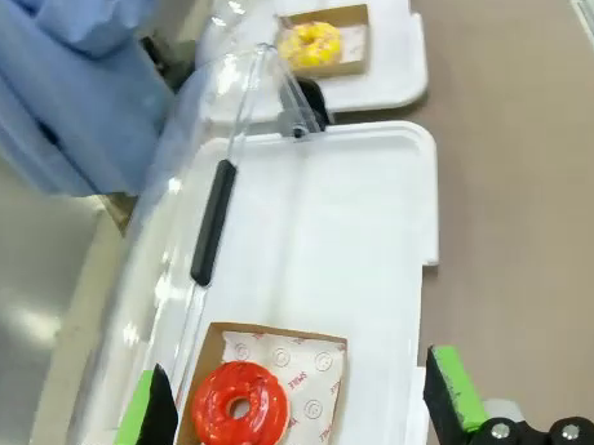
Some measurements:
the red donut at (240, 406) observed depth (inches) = 15.5
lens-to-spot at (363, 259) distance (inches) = 18.9
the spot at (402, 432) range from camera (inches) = 14.8
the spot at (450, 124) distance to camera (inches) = 22.5
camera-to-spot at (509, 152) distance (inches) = 21.0
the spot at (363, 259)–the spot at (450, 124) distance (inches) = 8.9
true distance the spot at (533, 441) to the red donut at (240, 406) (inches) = 13.3
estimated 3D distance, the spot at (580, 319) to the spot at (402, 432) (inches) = 8.4
